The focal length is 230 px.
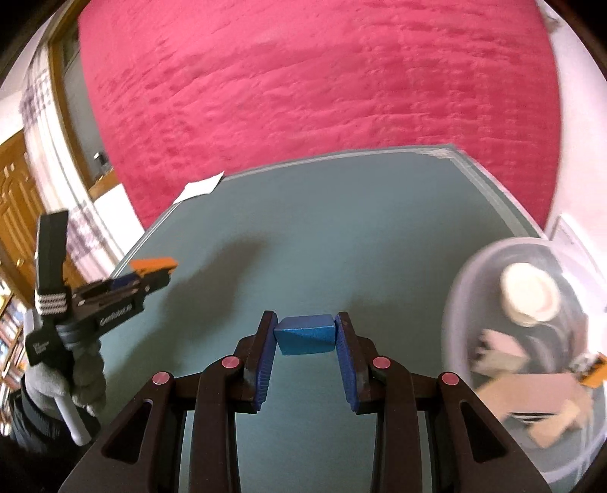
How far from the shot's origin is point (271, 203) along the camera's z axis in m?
0.406

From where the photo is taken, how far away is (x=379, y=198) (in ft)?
1.100

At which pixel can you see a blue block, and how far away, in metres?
(305, 335), 0.104 metres

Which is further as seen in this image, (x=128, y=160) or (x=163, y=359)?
(x=128, y=160)

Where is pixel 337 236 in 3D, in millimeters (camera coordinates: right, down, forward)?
(41, -26, 291)

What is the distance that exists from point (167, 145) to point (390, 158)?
689 mm

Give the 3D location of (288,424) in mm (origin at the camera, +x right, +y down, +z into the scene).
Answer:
(-11, 122, 138)

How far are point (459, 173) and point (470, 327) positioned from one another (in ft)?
1.084

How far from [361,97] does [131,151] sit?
825mm

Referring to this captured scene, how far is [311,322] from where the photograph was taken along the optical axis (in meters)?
0.110

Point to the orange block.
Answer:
(154, 264)

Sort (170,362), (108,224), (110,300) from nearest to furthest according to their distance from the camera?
(110,300) → (170,362) → (108,224)

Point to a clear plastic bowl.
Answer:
(467, 288)

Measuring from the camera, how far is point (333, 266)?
0.253 m

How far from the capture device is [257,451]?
0.124 metres

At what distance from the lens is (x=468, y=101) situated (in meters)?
0.395

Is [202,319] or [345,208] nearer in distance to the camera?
[202,319]

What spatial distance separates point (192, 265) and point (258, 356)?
0.953 ft

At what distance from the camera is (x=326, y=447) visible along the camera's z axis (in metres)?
0.120

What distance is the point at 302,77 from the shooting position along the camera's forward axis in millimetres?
458
